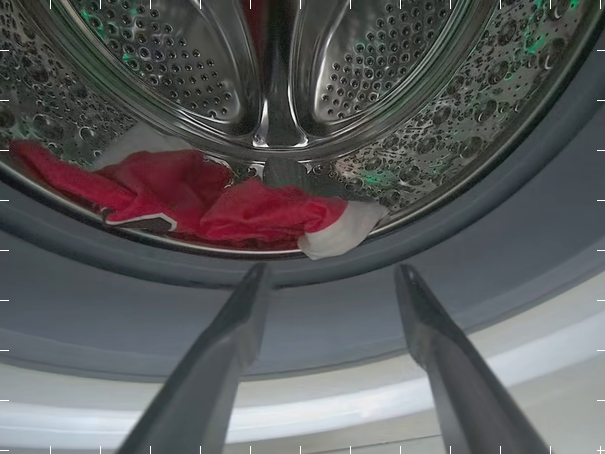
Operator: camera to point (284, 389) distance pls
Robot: 19.5 centimetres.
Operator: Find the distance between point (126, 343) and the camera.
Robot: 13.3 centimetres.
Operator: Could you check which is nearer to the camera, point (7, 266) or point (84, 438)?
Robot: Point (7, 266).
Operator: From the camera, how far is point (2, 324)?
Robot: 11.9 centimetres.
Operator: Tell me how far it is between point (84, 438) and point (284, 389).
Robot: 11.2 centimetres.
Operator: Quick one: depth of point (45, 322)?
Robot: 12.7 centimetres.
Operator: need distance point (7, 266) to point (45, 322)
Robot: 3.5 centimetres.
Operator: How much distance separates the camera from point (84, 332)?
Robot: 13.0 centimetres.
